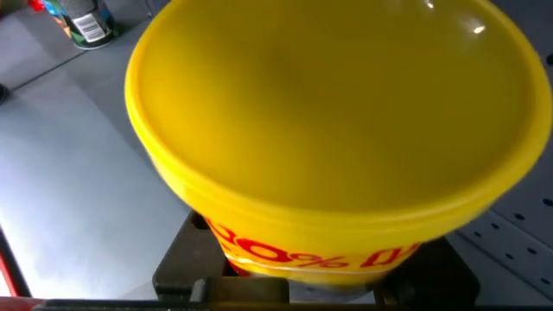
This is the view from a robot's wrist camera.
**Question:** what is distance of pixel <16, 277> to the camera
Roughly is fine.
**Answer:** Roughly 24 centimeters.

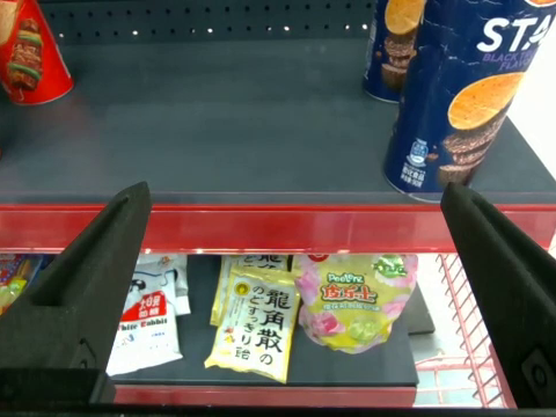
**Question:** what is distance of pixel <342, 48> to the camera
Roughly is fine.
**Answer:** Roughly 47 centimeters.

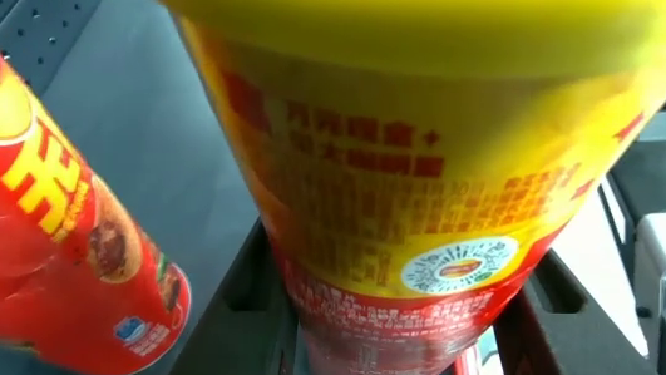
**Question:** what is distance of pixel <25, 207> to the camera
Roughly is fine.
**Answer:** Roughly 12 centimeters.

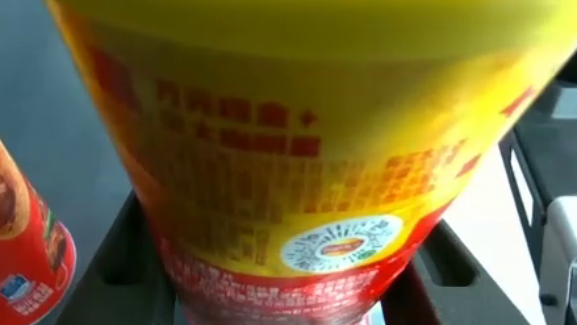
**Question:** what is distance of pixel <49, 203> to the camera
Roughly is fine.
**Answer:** Roughly 23 centimeters.

